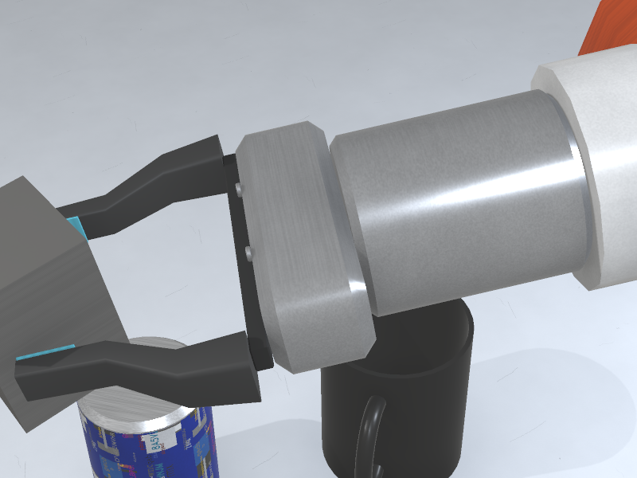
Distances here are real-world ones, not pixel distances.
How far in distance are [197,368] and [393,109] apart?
72.9 cm

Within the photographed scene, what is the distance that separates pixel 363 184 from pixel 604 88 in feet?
0.268

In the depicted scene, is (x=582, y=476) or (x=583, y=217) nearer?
(x=583, y=217)

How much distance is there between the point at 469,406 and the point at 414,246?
1.351ft

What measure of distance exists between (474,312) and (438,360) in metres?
0.111

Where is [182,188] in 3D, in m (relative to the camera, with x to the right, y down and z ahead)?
(-0.051, -0.019, 0.405)

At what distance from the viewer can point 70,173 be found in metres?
0.950

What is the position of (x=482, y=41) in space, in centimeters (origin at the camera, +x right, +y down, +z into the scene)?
(17.1, -20.6, 112.6)

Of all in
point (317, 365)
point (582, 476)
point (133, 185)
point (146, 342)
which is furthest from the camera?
point (582, 476)

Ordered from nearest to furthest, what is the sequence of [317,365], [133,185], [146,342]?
[317,365]
[133,185]
[146,342]

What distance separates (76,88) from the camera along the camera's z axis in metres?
1.062

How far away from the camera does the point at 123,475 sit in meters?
0.601

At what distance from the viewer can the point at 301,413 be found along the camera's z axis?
72.7 cm

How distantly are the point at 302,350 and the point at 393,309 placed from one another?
0.041 metres

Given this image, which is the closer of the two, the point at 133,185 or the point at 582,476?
the point at 133,185

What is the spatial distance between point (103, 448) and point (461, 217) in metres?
0.325

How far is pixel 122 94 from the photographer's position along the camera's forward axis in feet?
3.455

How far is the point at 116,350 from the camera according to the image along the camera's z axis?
0.336 meters

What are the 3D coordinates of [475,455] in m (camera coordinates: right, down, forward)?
(0.102, 0.140, 0.697)

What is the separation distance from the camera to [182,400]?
1.081 feet

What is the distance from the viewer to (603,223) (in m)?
0.335

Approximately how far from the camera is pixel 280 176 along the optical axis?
1.208ft

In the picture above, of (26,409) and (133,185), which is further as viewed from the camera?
(133,185)
